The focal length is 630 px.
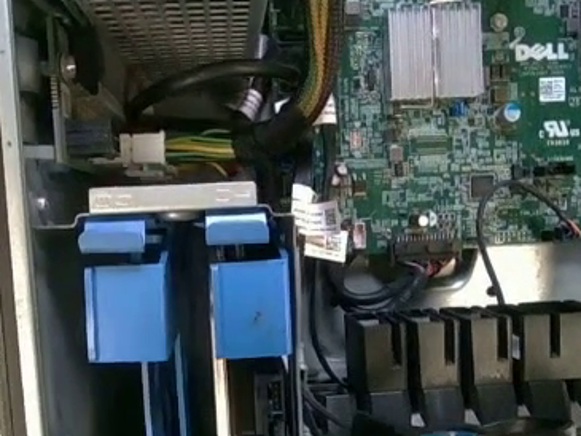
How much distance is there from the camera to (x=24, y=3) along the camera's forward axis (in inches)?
6.20

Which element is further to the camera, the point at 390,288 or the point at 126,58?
the point at 390,288

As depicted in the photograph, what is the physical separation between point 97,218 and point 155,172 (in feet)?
0.210

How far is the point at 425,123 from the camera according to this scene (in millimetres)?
314

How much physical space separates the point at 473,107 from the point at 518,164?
3.6 centimetres

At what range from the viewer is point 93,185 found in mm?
198

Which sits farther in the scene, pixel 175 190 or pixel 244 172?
pixel 244 172

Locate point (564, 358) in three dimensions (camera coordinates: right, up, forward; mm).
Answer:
(104, -54, 244)

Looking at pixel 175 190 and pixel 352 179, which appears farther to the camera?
pixel 352 179

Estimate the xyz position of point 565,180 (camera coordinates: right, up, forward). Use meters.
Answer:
(0.136, 0.018, 0.323)

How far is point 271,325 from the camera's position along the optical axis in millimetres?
169

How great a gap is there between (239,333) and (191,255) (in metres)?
0.035

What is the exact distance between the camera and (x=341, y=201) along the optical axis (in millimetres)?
312

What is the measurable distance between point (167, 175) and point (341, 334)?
129 mm

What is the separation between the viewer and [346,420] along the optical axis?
9.17 inches

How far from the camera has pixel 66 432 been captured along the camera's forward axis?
16.5 cm

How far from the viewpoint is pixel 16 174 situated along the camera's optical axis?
0.148 meters
